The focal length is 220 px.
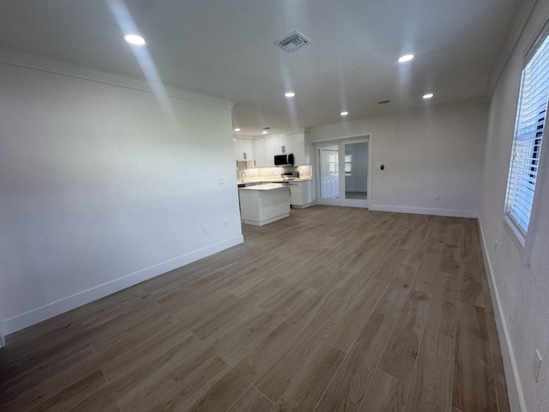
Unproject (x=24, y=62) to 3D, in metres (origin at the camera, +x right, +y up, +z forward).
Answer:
(-2.29, 1.32, 2.03)

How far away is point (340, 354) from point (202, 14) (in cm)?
273

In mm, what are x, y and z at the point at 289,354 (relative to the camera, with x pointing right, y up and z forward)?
(111, -1100, 1636)

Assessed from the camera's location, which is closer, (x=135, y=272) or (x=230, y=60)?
(x=230, y=60)

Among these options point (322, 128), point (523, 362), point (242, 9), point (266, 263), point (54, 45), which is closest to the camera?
point (523, 362)

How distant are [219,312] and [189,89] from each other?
2.95 meters

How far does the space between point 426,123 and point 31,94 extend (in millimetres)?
6631

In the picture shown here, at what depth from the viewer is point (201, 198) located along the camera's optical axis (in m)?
3.52

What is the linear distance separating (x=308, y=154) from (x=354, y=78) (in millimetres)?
3964

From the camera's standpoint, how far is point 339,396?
4.37ft

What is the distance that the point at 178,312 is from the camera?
221 cm

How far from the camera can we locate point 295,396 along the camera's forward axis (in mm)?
1344

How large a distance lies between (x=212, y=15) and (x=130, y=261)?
2.77 metres

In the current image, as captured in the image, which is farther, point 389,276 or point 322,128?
point 322,128

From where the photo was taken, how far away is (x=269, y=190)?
5367 mm

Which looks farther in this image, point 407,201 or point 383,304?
point 407,201

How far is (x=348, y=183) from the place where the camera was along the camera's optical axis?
274 inches

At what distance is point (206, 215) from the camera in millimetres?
3607

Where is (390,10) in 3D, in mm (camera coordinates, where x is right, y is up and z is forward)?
(901, 1513, 1717)

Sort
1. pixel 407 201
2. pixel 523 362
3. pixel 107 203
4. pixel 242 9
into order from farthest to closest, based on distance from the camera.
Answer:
1. pixel 407 201
2. pixel 107 203
3. pixel 242 9
4. pixel 523 362

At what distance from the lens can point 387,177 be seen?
19.2ft

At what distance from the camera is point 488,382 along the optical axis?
1.37 metres

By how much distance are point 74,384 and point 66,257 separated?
52.9 inches
